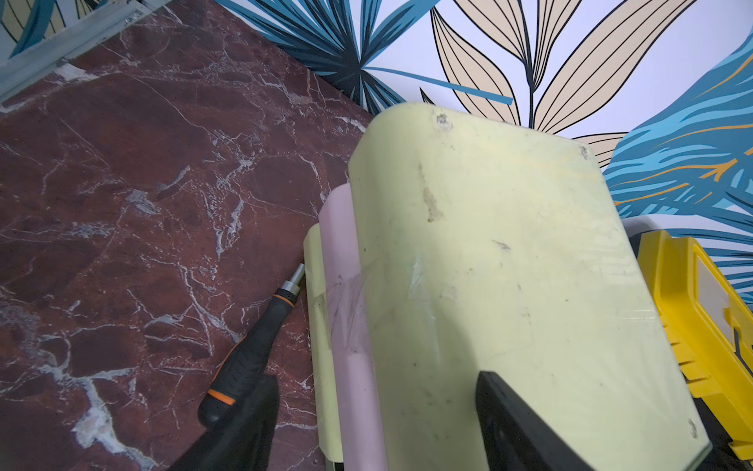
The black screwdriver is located 19.3 cm from the end effector's fingertips.
